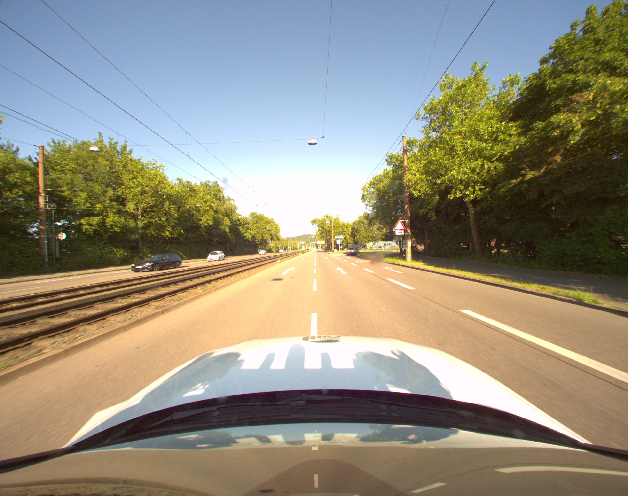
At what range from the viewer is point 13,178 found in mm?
19538

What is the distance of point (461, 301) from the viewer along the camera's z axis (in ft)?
21.6

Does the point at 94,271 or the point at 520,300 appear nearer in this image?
the point at 520,300

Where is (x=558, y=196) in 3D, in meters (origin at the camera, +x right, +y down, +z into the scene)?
(10.79, -2.22, 10.57)

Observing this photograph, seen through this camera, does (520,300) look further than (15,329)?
Yes

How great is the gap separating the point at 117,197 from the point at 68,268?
55.4ft

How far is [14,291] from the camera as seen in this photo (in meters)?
11.0

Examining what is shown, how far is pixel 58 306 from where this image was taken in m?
6.19

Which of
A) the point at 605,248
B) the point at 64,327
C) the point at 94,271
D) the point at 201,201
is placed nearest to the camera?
the point at 64,327

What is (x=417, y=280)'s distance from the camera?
10.7 m

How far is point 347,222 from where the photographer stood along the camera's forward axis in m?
74.4

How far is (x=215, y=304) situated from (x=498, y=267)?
16.5 m

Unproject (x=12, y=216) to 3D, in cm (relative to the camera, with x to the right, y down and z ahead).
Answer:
(-2775, -268, 2130)

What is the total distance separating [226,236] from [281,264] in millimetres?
46413

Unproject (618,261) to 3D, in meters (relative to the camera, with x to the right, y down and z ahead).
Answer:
(11.48, 0.55, 9.00)

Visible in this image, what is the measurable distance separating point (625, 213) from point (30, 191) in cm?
3893

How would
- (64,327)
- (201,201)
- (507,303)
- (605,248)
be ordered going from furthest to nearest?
(201,201) → (605,248) → (507,303) → (64,327)

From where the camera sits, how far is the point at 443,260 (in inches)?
902

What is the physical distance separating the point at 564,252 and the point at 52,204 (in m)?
38.9

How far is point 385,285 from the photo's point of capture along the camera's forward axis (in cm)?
952

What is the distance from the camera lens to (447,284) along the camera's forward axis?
9.22 m

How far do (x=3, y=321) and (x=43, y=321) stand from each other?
76 centimetres

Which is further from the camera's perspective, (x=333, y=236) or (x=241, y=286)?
(x=333, y=236)
